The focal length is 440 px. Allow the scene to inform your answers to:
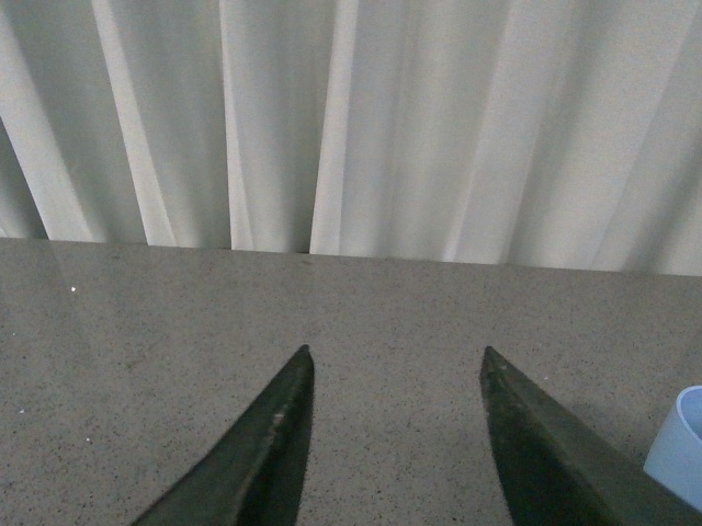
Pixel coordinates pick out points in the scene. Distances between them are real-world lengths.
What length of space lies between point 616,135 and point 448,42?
0.790 feet

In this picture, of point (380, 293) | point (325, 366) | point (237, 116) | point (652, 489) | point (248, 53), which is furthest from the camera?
point (380, 293)

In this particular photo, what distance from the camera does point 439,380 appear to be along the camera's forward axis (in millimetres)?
454

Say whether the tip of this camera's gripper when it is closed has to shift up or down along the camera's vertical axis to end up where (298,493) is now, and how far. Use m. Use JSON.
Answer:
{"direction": "down", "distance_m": 0.024}

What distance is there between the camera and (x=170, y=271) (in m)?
0.625

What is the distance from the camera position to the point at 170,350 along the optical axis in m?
0.482

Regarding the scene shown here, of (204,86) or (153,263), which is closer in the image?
(204,86)

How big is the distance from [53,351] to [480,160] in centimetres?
55.6

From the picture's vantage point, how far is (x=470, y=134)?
0.572 meters

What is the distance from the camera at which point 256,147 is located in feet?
1.875

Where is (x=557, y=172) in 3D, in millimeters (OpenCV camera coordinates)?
(281, -132, 591)

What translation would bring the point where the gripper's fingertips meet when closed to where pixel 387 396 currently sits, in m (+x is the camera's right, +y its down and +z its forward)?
(0.028, 0.105, 0.333)

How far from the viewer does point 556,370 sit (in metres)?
0.471

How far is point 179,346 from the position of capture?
19.20 inches

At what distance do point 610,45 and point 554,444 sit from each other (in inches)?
22.51

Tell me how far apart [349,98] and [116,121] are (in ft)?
1.059

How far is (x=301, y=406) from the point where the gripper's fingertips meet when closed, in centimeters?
2.7

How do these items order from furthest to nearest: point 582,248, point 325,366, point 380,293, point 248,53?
1. point 582,248
2. point 380,293
3. point 248,53
4. point 325,366

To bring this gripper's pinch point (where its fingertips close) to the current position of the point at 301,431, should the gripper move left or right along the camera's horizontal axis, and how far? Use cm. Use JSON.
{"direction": "left", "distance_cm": 1.9}

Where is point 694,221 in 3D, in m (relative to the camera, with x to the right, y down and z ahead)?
(0.490, -0.068, 0.617)

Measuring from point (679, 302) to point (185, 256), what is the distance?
2.301ft

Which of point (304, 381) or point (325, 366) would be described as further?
point (325, 366)

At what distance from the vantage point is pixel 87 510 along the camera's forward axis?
0.329 metres

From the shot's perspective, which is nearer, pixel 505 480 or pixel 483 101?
pixel 505 480

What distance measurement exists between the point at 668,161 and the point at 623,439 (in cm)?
38.5

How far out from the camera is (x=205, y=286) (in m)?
0.594

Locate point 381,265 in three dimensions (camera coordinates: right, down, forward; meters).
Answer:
(0.045, -0.006, 0.651)
